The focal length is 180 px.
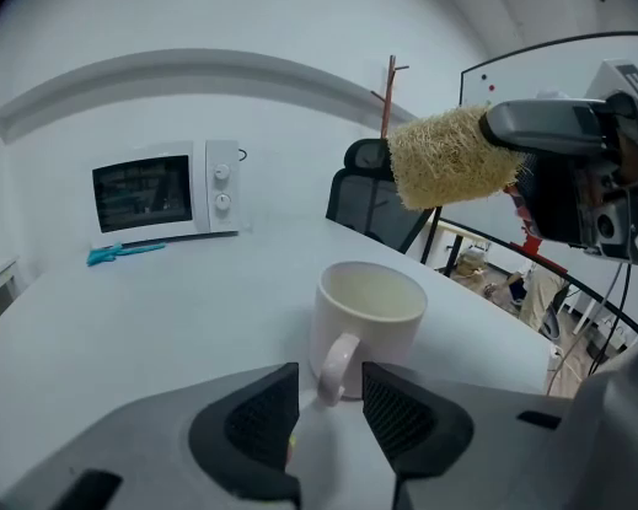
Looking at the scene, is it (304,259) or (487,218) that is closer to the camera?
(304,259)

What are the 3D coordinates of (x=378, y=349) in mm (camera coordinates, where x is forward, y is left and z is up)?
(109, -39, -62)

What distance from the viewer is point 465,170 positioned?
0.292 feet

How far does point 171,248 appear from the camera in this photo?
395 millimetres

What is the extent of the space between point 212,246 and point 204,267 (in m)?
0.12

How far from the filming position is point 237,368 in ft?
0.49

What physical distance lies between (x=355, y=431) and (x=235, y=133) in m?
1.08

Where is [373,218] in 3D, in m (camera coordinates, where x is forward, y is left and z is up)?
(0.721, -0.214, 0.150)

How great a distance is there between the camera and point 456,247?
4.897 ft

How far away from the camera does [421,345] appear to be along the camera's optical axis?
18.9 cm

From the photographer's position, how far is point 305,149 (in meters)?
0.95

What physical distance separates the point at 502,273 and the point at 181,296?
12.070 feet

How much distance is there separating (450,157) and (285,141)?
99.7 cm

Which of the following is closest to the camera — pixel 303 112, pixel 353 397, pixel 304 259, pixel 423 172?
pixel 423 172

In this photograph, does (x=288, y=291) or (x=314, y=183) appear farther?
(x=314, y=183)

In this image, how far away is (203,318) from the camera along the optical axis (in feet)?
0.67

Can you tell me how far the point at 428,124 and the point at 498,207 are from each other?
807mm

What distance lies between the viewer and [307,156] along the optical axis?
0.97m

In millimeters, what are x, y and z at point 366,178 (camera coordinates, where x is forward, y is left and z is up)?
(759, -201, 330)

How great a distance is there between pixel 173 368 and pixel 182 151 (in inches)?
18.26

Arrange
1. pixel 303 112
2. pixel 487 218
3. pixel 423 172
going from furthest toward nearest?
1. pixel 303 112
2. pixel 487 218
3. pixel 423 172

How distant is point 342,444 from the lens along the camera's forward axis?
95mm
